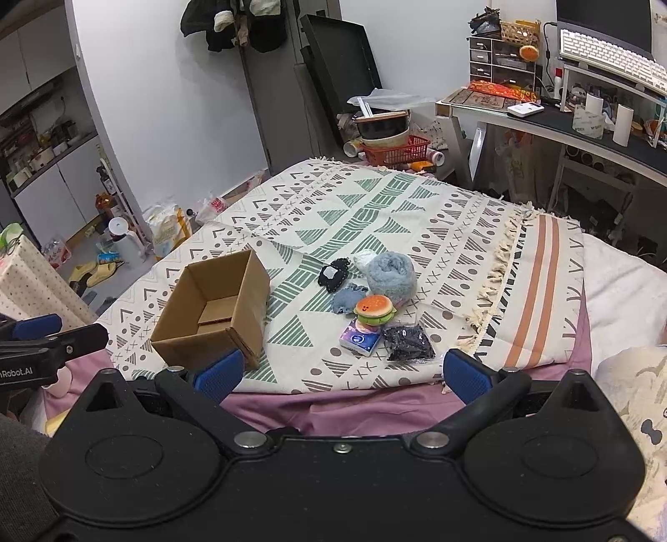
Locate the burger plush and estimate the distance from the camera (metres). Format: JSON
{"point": [374, 309], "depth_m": 0.45}
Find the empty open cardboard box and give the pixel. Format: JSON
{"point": [217, 309]}
